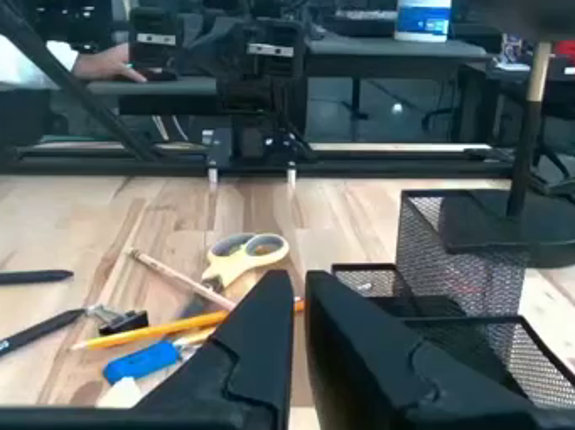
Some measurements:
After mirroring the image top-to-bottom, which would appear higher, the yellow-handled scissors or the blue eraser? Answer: The blue eraser
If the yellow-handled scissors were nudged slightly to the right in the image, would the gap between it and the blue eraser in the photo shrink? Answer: No
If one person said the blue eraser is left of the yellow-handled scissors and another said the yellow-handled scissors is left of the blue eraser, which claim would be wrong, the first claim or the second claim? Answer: The second claim
